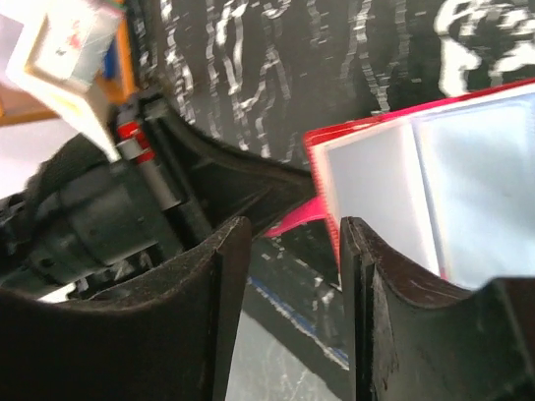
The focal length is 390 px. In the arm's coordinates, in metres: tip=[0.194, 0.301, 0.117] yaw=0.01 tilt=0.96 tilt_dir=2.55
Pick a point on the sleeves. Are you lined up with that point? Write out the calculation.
Sleeves: pixel (492, 192)
Where the gripper would land if it went straight down: (437, 165)
Offset right in the image ≈ 0.031 m
Offset up in the image ≈ -0.006 m
Image right, in the arm's axes = (cos(yaw), sin(yaw)) = (cos(0.01), sin(0.01)) = (1.000, 0.010)
Image up, in the arm's axes = (-sin(yaw), cos(yaw)) = (-0.010, 1.000)
Move = offset right · image right + offset up · image up = 0.031 · (1.000, 0.010) + (-0.006) · (-0.010, 1.000) = (0.031, -0.006) m
New position = tip + move = (0.194, 0.301) + (0.031, -0.006) = (0.225, 0.295) m
Length of the move = √(0.031² + (-0.006)²) = 0.032 m
Lined up (within 0.02 m)? 0.032 ≥ 0.02, so no
